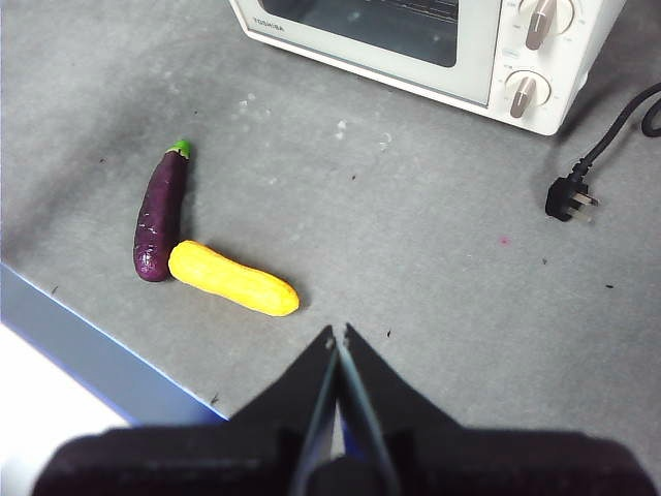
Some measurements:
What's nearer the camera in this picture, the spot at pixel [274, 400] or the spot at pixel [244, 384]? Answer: spot at pixel [274, 400]
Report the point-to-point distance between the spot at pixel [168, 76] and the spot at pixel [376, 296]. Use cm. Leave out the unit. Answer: 39.2
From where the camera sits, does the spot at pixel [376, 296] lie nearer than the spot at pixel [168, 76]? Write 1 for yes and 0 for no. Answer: 1
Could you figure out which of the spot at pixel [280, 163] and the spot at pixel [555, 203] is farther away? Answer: spot at pixel [280, 163]
